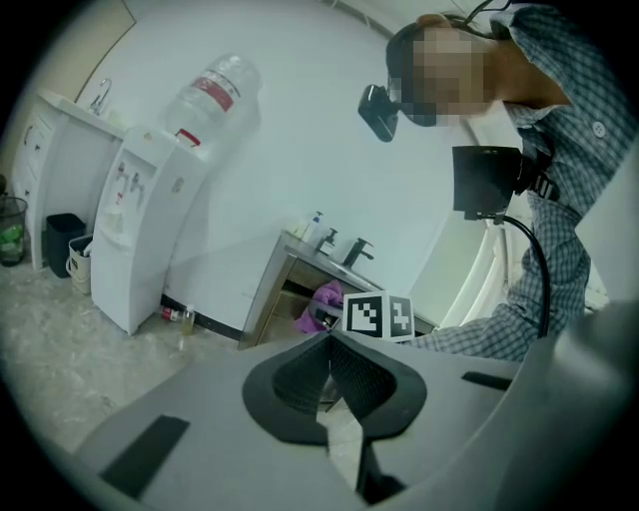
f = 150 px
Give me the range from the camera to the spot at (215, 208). ~64.7 centimetres
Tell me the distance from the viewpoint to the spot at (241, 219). ~69.7 centimetres
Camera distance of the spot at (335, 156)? ~75.2 centimetres
